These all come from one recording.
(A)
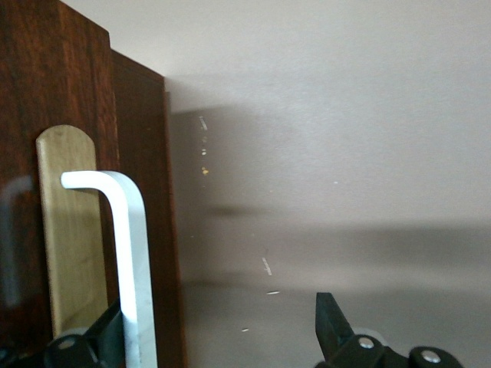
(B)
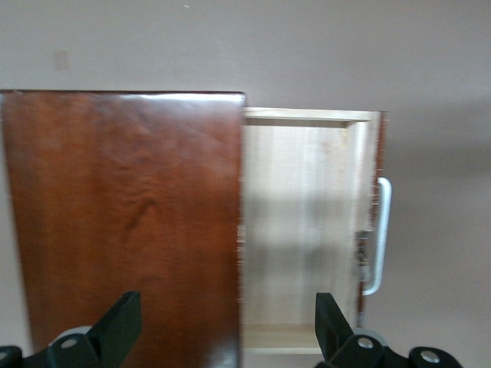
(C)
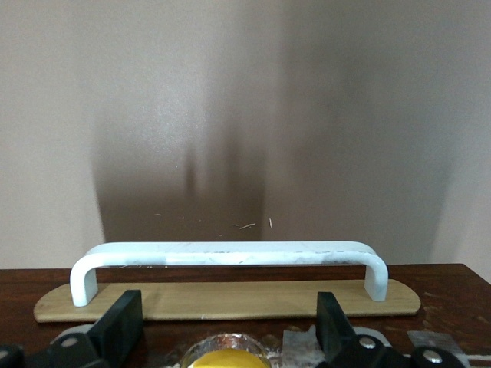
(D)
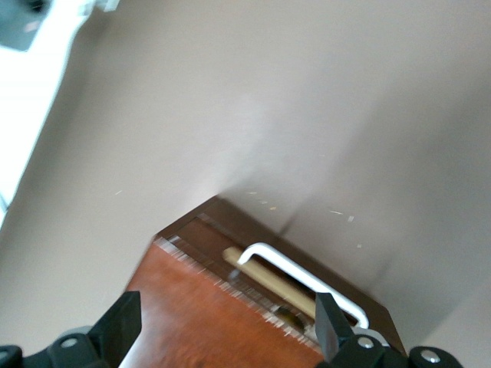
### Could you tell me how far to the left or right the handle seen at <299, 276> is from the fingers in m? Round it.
right by 0.07

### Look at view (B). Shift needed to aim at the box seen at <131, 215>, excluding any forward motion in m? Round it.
left by 0.12, up by 0.02

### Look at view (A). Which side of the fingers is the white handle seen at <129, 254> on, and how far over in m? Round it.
left by 0.04

